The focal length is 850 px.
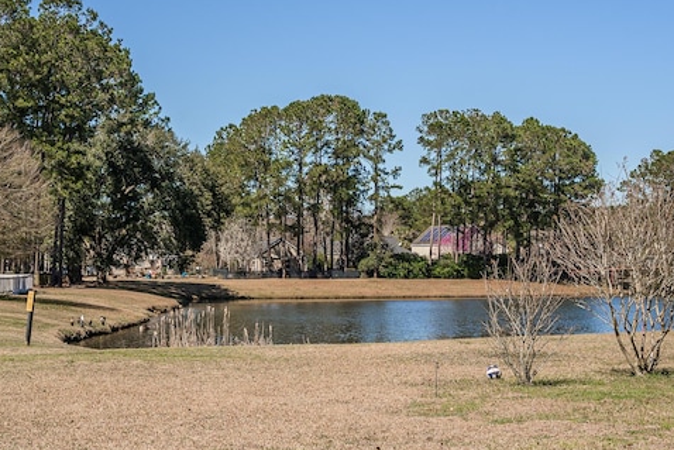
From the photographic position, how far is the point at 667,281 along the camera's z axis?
1761 cm

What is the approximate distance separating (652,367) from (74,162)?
44529mm

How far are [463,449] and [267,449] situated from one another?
101 inches

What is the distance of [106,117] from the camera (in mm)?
59818

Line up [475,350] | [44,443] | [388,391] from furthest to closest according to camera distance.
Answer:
[475,350] > [388,391] > [44,443]

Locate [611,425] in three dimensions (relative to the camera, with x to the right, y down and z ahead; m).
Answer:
(4.00, 2.92, 12.28)

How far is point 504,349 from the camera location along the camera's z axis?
1769 cm

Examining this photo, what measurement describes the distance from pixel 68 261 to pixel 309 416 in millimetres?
50407

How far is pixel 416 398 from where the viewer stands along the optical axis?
1563cm

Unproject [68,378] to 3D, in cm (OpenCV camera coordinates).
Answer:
(-555, 318, 1792)

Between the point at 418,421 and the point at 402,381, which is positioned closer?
the point at 418,421

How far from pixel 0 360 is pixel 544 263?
517 inches

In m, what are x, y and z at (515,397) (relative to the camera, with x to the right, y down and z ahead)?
(3.25, 3.14, 15.44)

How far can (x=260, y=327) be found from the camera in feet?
137

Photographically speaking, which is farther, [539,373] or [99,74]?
[99,74]

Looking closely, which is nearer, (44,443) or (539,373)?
(44,443)

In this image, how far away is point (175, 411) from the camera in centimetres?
1426

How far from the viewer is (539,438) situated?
37.8ft

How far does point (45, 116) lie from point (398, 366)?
4373 centimetres

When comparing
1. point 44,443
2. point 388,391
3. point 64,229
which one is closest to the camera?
point 44,443

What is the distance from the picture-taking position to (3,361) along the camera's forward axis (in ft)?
67.9

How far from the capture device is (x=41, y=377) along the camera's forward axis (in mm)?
18042

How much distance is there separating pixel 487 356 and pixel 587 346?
15.2 feet
